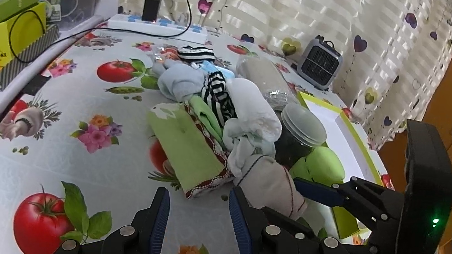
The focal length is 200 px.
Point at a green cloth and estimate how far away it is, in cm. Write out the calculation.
Position in the image: (195, 164)
Opposite edges: (164, 152), (201, 132)
Size in pixels = √((201 − 164)² + (152 − 132)²) = 42 px
Physical size ≈ 4.0 cm
Depth = focal length × physical size ÷ size in pixels = 200 × 4.0 ÷ 42 = 19.0 cm
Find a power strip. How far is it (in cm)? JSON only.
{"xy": [165, 28], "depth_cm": 42.0}
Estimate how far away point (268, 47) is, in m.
0.591
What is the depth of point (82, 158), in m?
0.179
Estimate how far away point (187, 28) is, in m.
0.426
